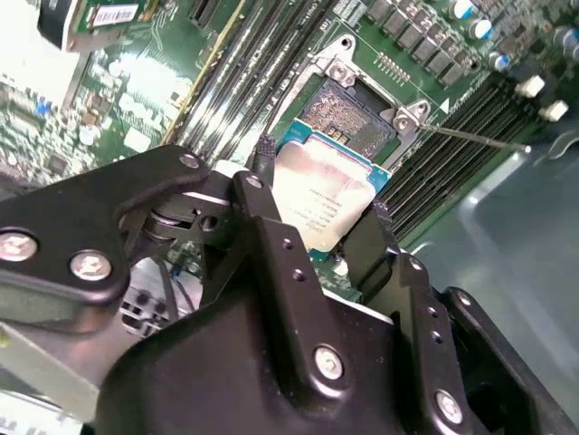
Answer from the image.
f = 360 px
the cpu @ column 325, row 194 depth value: 5.6 inches.
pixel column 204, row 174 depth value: 4.2 inches.
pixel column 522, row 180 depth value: 7.9 inches.
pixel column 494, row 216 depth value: 8.0 inches.
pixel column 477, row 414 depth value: 3.6 inches.
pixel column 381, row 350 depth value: 3.2 inches.
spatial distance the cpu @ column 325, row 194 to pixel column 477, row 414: 3.4 inches.
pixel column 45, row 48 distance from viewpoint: 7.2 inches.
